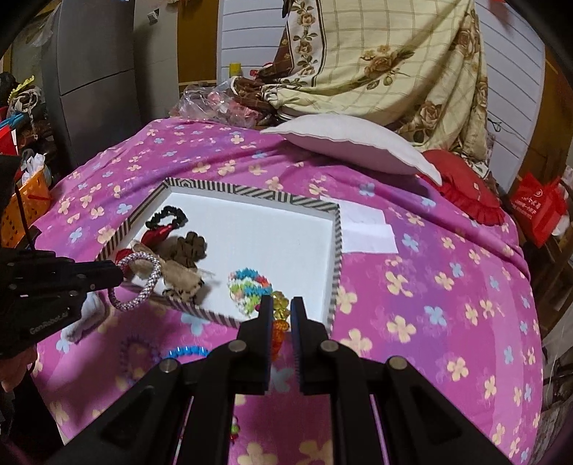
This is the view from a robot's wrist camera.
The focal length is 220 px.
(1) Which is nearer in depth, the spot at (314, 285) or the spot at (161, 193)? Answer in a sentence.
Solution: From the camera's viewpoint, the closer of the spot at (314, 285) and the spot at (161, 193) is the spot at (314, 285).
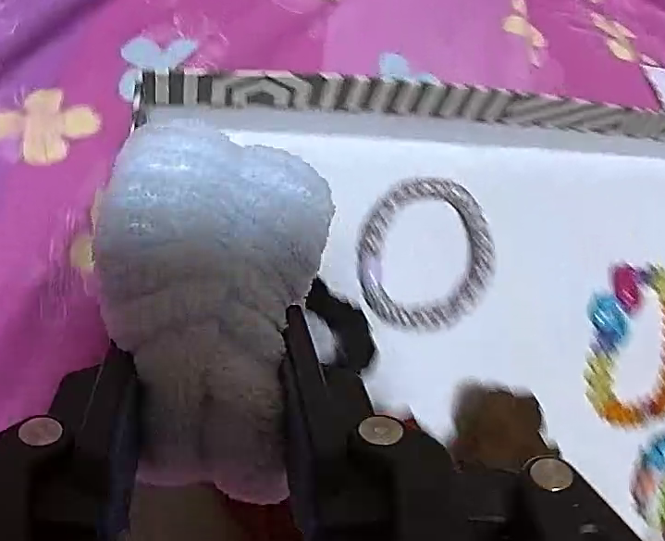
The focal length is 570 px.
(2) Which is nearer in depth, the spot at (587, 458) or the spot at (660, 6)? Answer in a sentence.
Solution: From the camera's viewpoint, the closer of the spot at (587, 458) and the spot at (660, 6) is the spot at (587, 458).
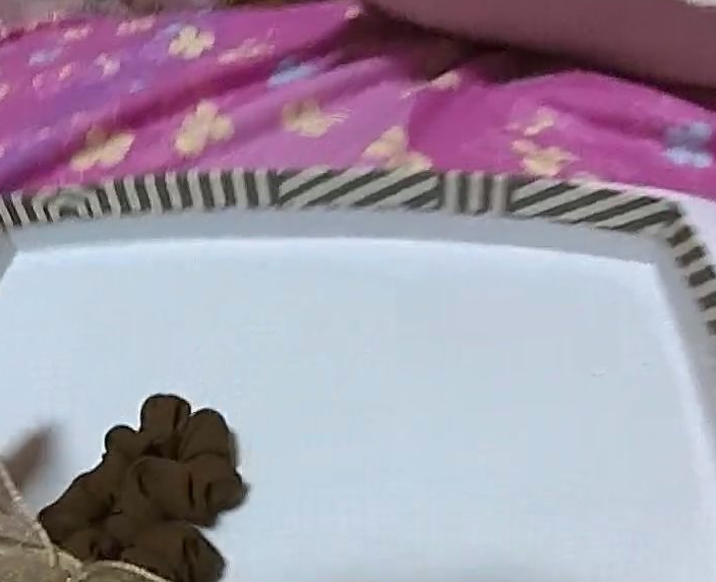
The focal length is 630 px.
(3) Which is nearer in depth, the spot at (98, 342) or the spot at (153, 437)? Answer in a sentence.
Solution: From the camera's viewpoint, the closer of the spot at (98, 342) and the spot at (153, 437) is the spot at (153, 437).
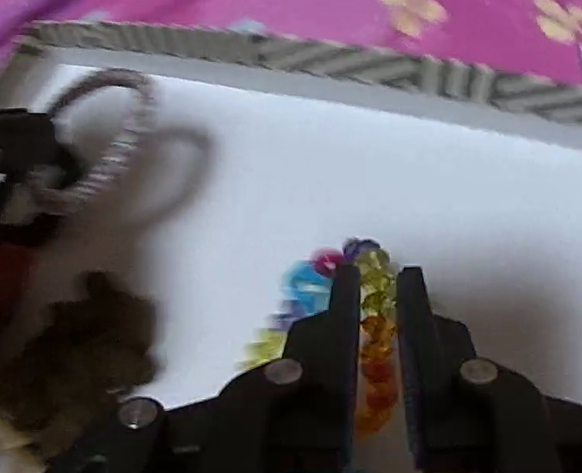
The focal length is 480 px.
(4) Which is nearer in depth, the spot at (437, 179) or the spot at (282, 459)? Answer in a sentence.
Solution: From the camera's viewpoint, the closer of the spot at (437, 179) and the spot at (282, 459) is the spot at (282, 459).
